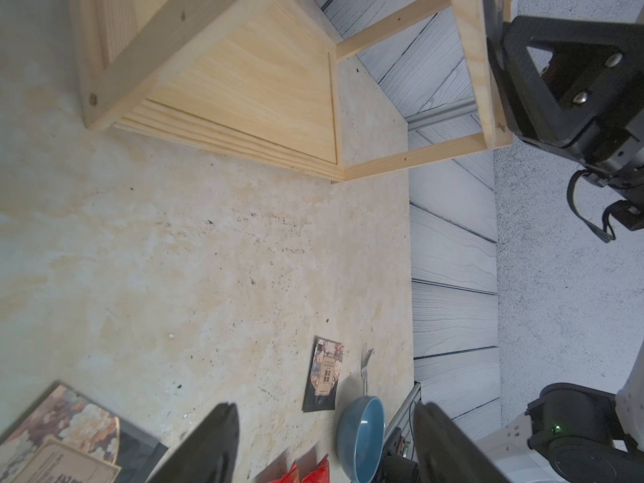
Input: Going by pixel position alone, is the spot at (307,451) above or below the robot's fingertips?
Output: Below.
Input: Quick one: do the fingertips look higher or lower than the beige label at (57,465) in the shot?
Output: Higher.
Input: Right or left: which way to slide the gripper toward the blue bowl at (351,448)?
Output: Right.
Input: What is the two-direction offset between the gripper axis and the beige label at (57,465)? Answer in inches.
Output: Left: 6 inches, down: 3 inches.
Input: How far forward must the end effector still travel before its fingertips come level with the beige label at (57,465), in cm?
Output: About 3 centimeters.
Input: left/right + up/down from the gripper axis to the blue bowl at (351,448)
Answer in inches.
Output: Right: 2 inches, down: 12 inches.
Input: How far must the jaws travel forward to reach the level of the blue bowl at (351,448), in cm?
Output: About 17 centimeters.
